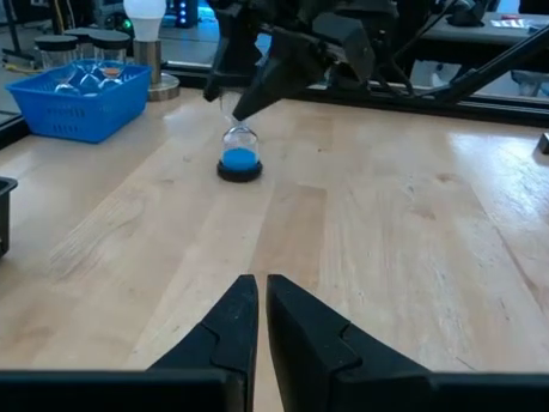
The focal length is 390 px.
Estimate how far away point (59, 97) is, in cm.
40.6
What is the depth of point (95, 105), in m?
0.41
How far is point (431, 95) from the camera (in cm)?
55.9
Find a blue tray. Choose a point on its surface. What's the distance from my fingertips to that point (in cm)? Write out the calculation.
Where the fingertips would meet: pixel (257, 288), depth ≈ 11.0 cm
Blue tray: pixel (81, 108), depth ≈ 41.0 cm
Forward = object depth - fingertip depth = 41.0 - 11.0 = 30.0 cm
Right of the fingertips ≈ -15.9 cm
Down from the fingertips ≈ -13.8 cm
Distance = sqrt(forward^2 + right^2 + down^2) = sqrt(30.0^2 + (-15.9)^2 + (-13.8)^2) = 36.7 cm
